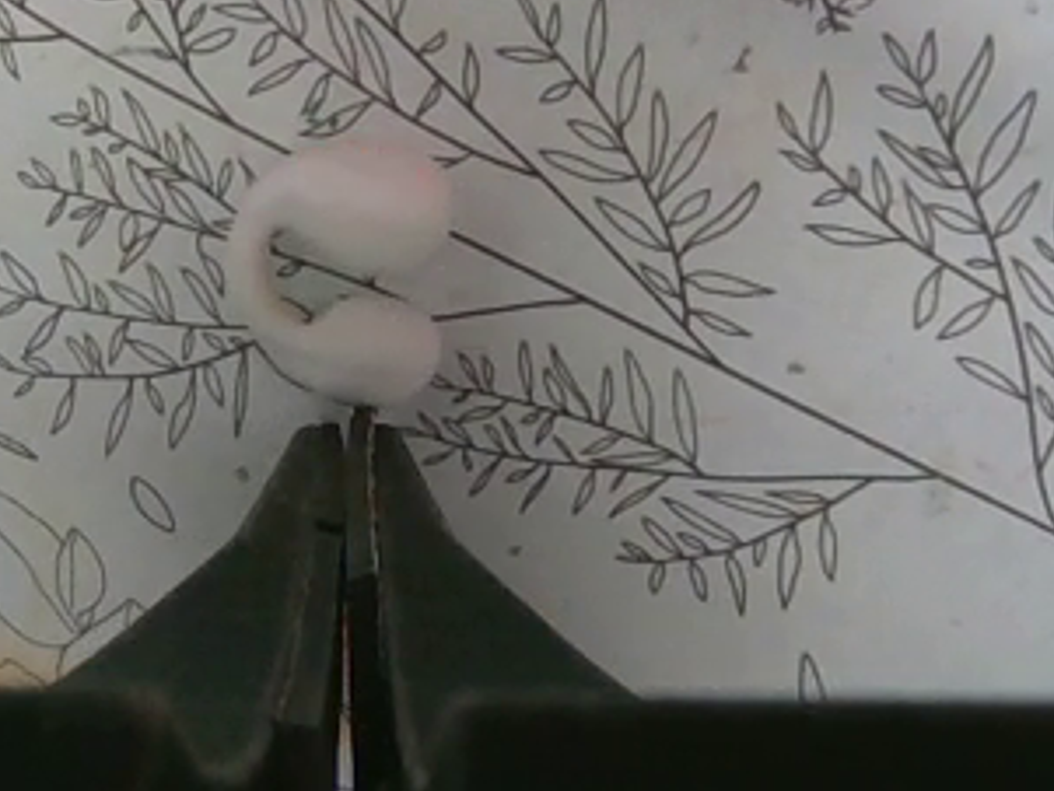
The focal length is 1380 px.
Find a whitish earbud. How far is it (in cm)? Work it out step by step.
Position in the image: (365, 211)
Endpoints: (326, 394), (346, 143)
Size in the image = √((346 - 326)² + (394 - 143)²) = 252 px
Physical size ≈ 2.7 cm
Depth = focal length × physical size / size in the image = 1380 × 2.7 / 252 = 14.8 cm
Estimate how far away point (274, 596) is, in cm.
9.5
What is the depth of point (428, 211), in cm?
14.1
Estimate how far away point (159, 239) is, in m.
0.152
